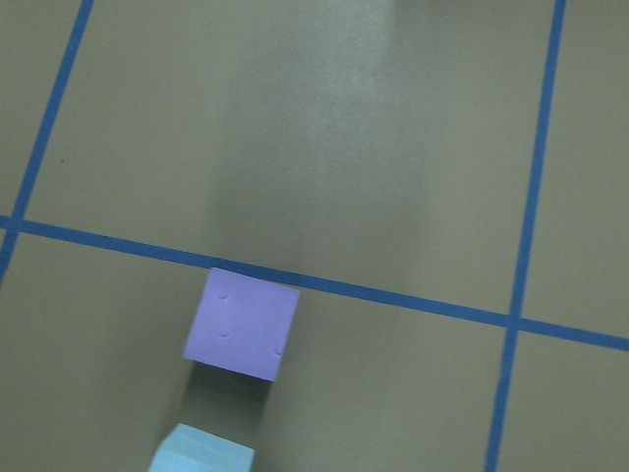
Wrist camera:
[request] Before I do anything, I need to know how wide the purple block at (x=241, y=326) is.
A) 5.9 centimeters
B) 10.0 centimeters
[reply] A)
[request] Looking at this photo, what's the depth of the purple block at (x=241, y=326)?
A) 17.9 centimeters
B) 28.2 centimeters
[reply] B)
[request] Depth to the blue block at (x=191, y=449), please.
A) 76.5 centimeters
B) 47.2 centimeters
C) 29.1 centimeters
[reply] C)
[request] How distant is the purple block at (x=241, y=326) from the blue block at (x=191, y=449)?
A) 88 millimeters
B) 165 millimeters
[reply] A)
